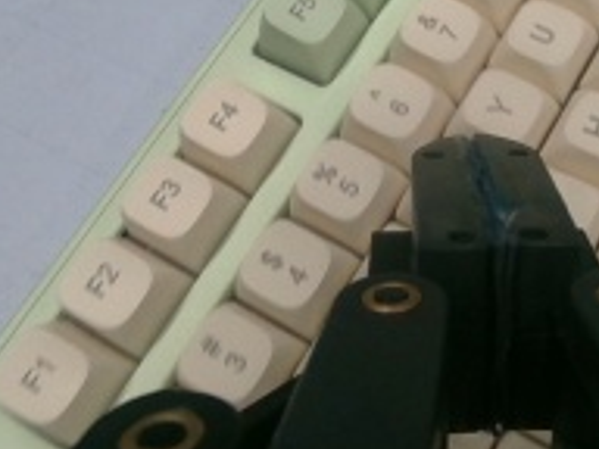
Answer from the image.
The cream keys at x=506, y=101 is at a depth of 12.7 cm.
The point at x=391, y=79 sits 13.3 cm from the camera.
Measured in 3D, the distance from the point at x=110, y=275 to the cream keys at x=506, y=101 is 8.1 cm.
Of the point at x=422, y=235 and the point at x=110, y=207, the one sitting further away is the point at x=110, y=207.
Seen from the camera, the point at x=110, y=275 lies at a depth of 13.1 cm.
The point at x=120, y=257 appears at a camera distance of 13.2 cm.
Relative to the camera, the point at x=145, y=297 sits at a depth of 13.0 cm.
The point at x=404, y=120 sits 13.0 cm from the camera.
